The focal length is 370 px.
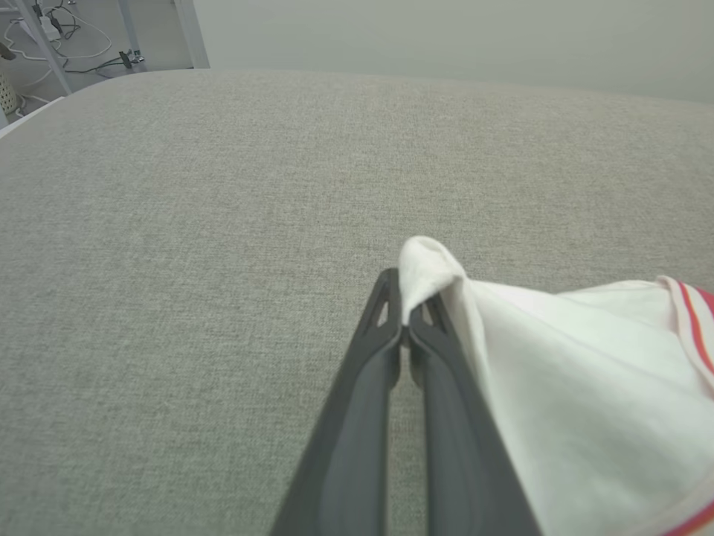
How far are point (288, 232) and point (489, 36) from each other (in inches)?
20.68

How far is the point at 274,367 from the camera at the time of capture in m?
0.15

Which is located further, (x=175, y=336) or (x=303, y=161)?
(x=303, y=161)

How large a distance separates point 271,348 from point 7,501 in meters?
0.10

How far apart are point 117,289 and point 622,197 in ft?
0.95

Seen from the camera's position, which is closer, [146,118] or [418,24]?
[146,118]

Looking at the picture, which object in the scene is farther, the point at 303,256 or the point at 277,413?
the point at 303,256

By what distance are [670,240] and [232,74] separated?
0.39m

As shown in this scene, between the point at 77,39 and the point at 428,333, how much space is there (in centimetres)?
214.1

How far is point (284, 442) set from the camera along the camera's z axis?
0.14 meters

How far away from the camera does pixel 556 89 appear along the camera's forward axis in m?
0.34

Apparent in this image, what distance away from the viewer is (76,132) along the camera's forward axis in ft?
0.94

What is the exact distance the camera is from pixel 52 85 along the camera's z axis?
1212 mm

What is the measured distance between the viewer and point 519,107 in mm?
298

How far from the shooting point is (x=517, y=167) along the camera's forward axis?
0.23 metres

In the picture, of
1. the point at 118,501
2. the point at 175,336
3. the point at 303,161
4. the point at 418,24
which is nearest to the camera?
the point at 118,501

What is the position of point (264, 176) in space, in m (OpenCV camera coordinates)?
(-0.057, -0.058, 0.231)

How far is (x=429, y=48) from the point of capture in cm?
54.8

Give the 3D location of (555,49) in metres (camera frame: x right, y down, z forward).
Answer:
(0.309, -0.342, 0.520)

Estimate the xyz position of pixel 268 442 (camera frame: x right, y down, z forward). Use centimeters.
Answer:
(-3.2, 6.4, 13.7)

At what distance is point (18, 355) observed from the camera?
0.16 metres

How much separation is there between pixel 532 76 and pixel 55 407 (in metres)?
0.68

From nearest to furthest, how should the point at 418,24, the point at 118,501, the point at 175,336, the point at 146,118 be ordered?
the point at 118,501 < the point at 175,336 < the point at 146,118 < the point at 418,24
